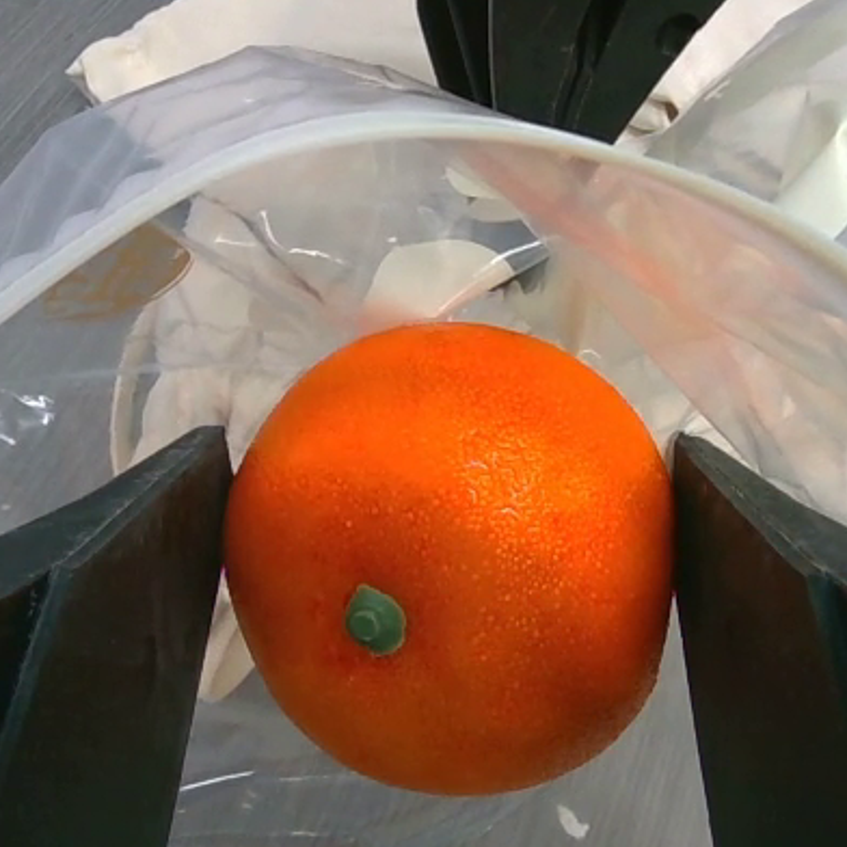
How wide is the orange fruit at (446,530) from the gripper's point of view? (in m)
0.066 m
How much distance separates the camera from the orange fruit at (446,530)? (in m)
0.111 m
